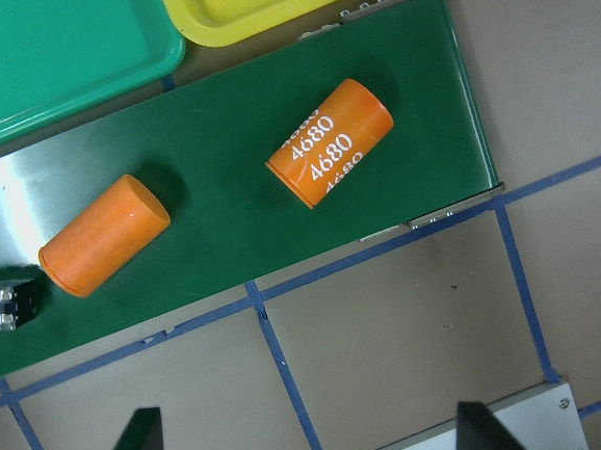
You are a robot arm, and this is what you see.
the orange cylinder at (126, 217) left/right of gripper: left
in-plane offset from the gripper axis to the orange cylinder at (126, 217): 10.9 centimeters left / 5.5 centimeters up
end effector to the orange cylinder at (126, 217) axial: 17.2 centimeters
